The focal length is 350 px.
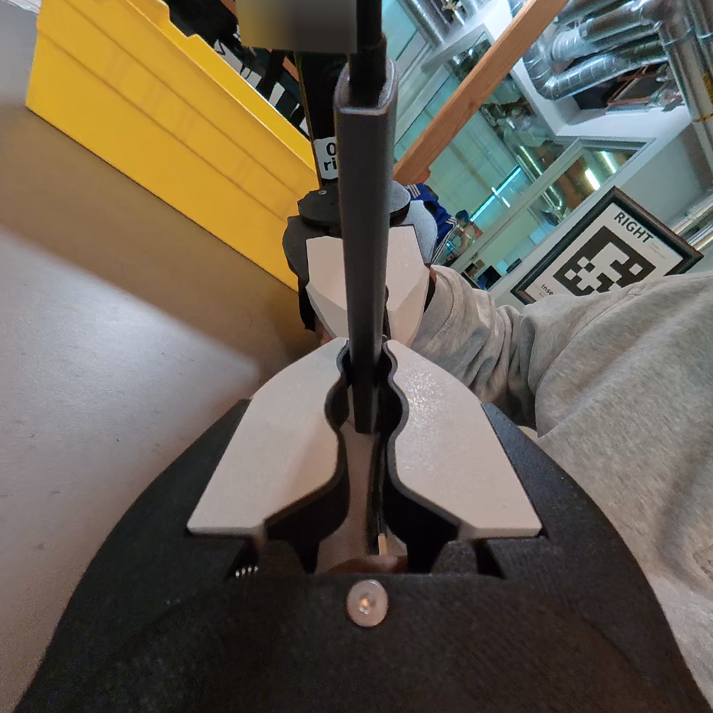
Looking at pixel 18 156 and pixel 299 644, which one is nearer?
pixel 299 644

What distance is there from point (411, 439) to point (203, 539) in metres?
0.046

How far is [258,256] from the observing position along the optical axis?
0.340 meters

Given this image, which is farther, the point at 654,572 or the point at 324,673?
the point at 654,572

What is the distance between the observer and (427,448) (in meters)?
0.078

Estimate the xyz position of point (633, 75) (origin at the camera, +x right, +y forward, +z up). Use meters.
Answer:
(2.452, 3.026, 2.473)

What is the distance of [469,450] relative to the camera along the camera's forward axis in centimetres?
7.7

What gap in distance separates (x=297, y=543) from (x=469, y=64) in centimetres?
578.8

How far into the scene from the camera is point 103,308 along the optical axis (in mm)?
185

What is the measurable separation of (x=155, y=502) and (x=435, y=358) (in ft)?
1.005

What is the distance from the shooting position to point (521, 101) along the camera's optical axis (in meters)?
4.253

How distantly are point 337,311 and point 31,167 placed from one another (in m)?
0.214

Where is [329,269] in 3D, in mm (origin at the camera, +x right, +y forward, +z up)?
(-14, 189, 46)

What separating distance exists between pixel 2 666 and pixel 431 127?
307.9cm

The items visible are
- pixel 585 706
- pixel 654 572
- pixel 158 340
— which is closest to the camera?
pixel 585 706

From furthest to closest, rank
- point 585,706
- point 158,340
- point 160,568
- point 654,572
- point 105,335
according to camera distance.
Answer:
point 654,572 > point 158,340 > point 105,335 > point 160,568 > point 585,706

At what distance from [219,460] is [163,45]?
0.976 ft

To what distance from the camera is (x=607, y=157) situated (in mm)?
3329

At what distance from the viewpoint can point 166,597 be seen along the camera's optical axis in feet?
0.179

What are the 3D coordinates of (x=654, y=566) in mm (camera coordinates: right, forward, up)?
(198, 219, -139)

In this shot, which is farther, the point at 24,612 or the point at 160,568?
the point at 24,612

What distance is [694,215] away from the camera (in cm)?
247.5

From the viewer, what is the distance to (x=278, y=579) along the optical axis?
52mm
